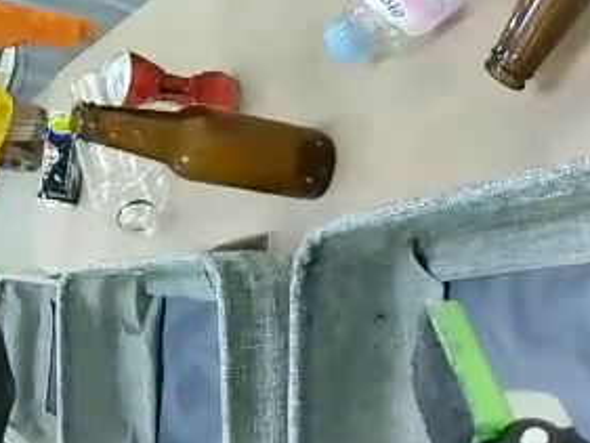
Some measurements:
How far does the spot at pixel (437,393) lie from the point of view of this shot (meters)? Just the number.
0.134

Using depth, how far is the spot at pixel (498,175) from the spot at pixel (255,169) (meters)? Just the number.
0.180

Depth of the spot at pixel (498,175) from the viewer (meters)? Just the number.
0.433

